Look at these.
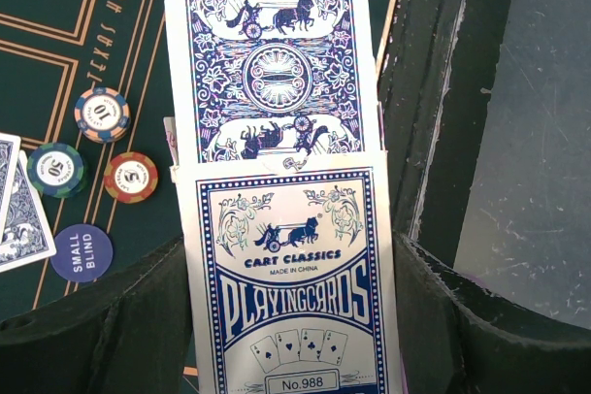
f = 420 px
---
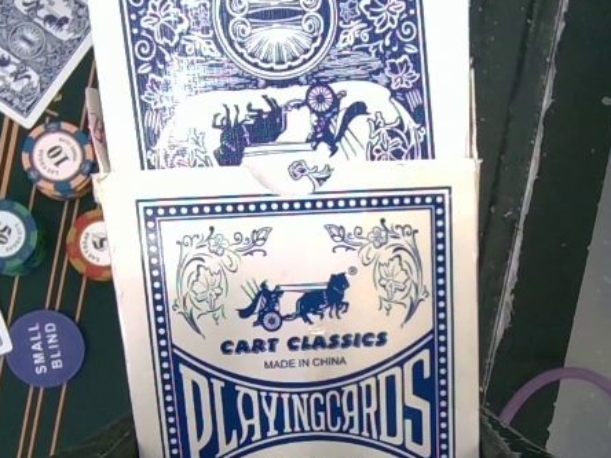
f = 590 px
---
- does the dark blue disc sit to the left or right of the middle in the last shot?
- Left
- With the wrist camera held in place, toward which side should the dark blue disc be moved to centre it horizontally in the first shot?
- Right
